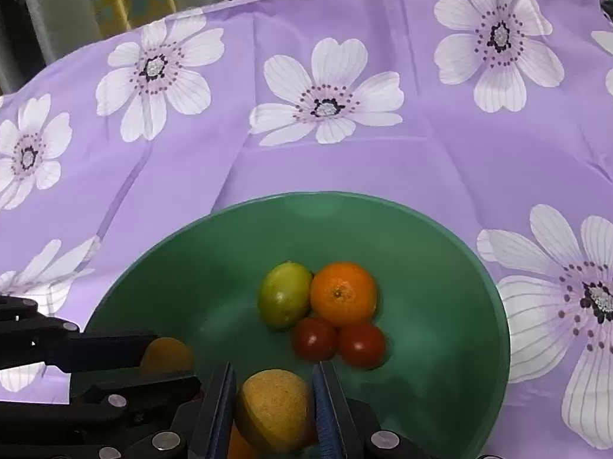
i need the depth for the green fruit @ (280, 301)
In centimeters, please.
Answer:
23.5 centimeters
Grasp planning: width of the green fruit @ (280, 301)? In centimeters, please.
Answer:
3.3 centimeters
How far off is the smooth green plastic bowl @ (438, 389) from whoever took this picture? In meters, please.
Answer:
0.178 meters
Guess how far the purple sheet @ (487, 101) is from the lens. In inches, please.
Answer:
17.6 inches
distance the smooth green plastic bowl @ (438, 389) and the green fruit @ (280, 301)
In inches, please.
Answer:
4.4 inches
